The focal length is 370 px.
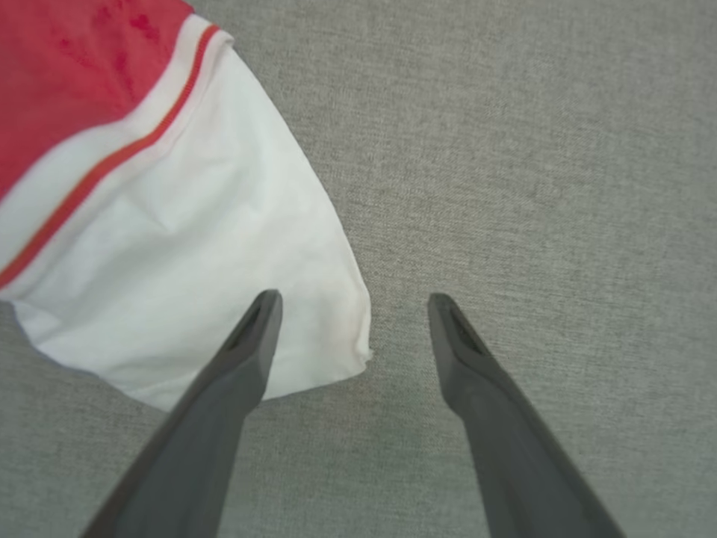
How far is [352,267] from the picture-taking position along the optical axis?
5.03 inches

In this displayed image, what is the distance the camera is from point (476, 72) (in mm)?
138

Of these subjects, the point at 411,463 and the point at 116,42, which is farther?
the point at 411,463

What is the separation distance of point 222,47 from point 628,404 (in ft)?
0.654

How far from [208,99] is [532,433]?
128 millimetres

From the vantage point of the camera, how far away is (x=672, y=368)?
14.7 cm

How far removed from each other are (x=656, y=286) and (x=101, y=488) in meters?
0.218

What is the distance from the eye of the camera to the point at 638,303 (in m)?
0.144

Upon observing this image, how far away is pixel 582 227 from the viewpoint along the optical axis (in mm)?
141

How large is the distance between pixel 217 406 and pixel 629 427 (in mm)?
157

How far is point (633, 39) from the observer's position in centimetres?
14.7

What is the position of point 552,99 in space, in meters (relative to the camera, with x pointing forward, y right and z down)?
(0.141, 0.073, -0.064)

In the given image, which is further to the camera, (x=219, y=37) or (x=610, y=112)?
(x=610, y=112)

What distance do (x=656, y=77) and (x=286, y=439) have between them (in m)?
0.201

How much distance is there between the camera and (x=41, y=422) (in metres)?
0.120

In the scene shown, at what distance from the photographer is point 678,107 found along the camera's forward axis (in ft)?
0.486

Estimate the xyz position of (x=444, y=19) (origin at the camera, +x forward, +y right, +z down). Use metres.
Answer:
(0.137, 0.032, -0.094)

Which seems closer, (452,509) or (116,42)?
(116,42)

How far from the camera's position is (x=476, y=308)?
0.137 m

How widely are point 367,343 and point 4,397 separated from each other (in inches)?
5.09

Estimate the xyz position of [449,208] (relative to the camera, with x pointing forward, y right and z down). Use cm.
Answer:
(13.5, 3.3, -2.2)
